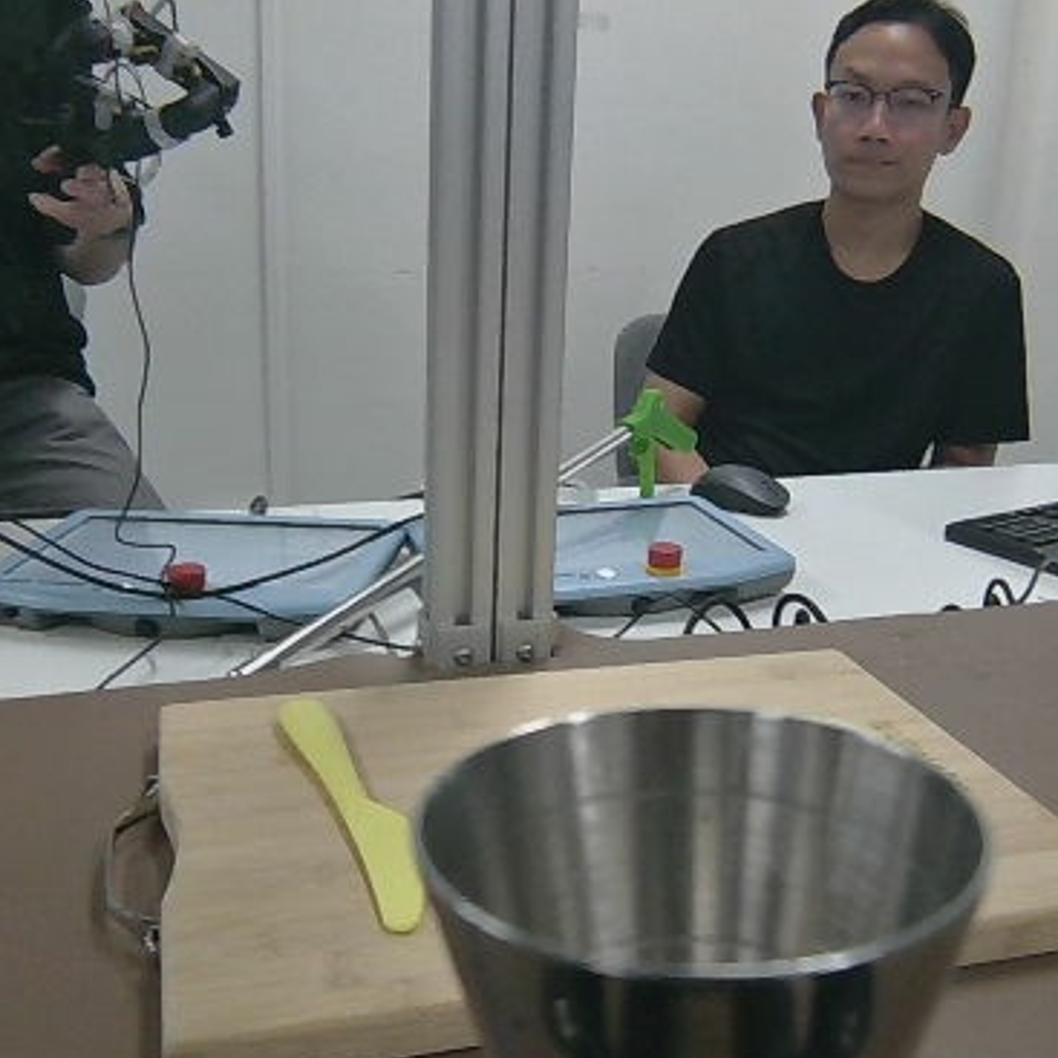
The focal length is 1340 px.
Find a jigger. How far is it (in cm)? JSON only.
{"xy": [701, 909], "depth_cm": 14.6}
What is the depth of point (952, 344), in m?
1.767
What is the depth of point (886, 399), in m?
1.785
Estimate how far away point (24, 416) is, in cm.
144.9
